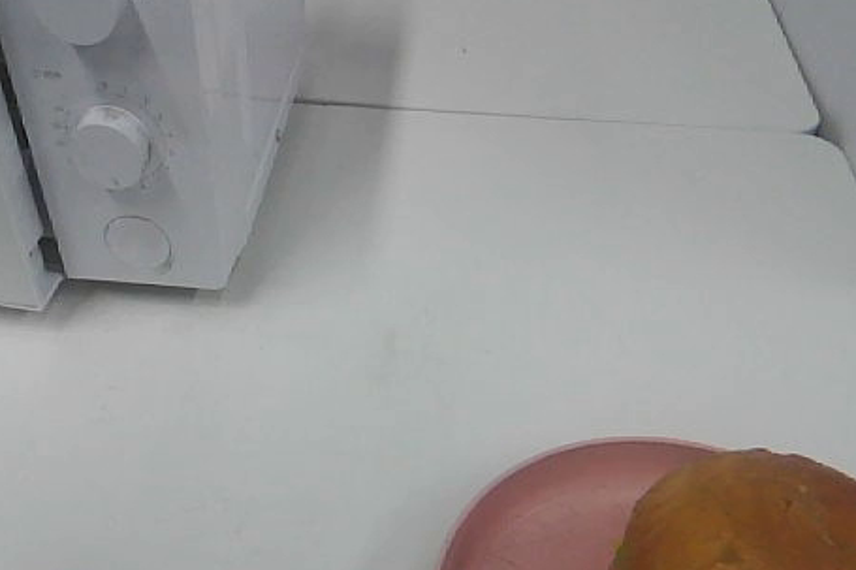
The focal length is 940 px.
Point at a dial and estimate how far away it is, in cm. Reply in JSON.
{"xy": [110, 143], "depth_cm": 44.6}
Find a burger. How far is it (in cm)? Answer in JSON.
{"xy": [783, 542], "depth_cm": 30.3}
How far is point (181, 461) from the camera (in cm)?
46.1
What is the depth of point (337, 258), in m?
0.57
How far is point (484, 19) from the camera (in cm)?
79.1
